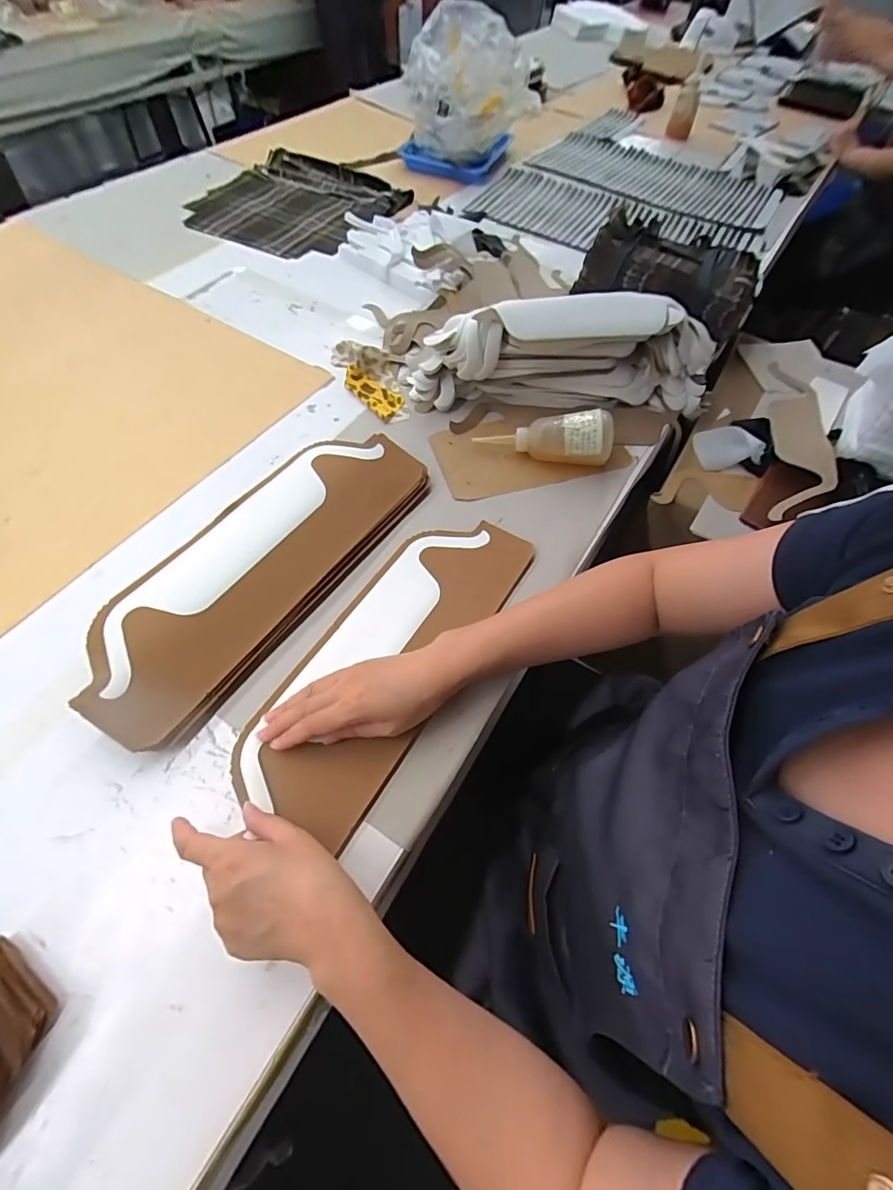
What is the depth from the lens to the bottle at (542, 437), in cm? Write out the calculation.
Edge pixels: (473, 441), (612, 417)
Physical size across the line of sight ~ 18.3 cm
Size in pixels = sqrt((612 - 473)**2 + (441 - 417)**2) = 141 px
Focal length ~ 470 px
Distance from the camera = focal length * physical size / size in pixels = 470 * 18.3 / 141 = 61.0 cm
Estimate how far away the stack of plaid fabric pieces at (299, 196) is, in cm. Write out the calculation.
Edge pixels: (185, 222), (413, 193)
Physical size across the line of sight ~ 46.8 cm
Size in pixels = sqrt((413 - 185)**2 + (222 - 193)**2) = 230 px
Distance from the camera = focal length * physical size / size in pixels = 470 * 46.8 / 230 = 95.6 cm
